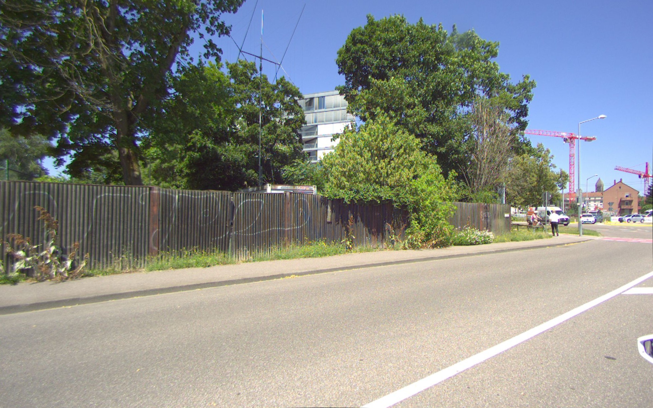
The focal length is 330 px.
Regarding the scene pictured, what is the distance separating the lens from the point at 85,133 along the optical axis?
46.0ft

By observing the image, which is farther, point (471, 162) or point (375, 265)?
point (471, 162)

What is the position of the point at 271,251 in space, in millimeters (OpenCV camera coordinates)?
(-1791, 1342, 10423)

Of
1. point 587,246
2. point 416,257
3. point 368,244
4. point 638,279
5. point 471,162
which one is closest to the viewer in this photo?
point 638,279

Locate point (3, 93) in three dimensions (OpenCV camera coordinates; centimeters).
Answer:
(-1180, -394, 1214)

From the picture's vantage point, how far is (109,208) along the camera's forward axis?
26.8 ft

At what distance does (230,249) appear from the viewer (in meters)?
9.90

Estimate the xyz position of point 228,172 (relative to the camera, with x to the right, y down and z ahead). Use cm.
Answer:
(-928, -299, 3077)

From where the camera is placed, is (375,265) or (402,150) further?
(402,150)

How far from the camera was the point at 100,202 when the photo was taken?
8.03m

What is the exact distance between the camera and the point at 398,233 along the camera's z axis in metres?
14.5

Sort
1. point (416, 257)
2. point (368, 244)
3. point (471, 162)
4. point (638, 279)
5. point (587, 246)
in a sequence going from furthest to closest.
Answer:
point (471, 162), point (587, 246), point (368, 244), point (416, 257), point (638, 279)

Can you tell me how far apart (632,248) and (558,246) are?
105 inches

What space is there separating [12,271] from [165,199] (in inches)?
129

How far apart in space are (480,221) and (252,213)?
13419 millimetres

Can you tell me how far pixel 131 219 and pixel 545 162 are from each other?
1562 inches

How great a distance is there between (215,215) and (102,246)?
2780 millimetres

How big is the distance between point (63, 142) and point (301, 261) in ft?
46.5

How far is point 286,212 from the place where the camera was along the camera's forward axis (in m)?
11.1

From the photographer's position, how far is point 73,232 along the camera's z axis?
25.5 feet

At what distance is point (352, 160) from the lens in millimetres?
16923

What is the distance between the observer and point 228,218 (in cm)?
991

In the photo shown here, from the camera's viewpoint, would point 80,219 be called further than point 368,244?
No
